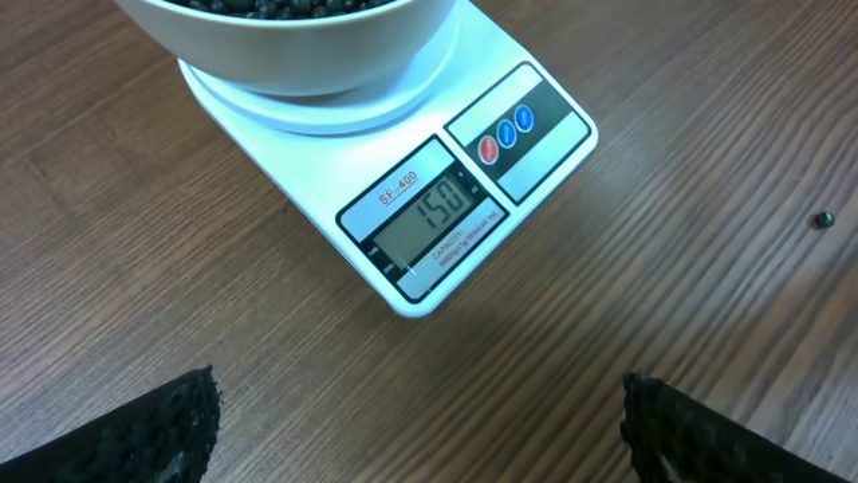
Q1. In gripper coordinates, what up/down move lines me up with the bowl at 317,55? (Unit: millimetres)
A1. up: 64 mm

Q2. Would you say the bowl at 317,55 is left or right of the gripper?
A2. left

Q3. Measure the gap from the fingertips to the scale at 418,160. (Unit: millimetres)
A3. about 140 mm

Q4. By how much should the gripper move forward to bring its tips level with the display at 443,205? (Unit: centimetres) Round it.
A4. about 13 cm

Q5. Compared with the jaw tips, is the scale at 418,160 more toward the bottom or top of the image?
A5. top

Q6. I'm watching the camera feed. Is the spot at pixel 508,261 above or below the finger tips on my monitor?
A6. above

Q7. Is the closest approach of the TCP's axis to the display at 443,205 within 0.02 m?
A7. yes

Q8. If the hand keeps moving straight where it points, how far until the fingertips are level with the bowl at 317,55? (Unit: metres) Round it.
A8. about 0.09 m

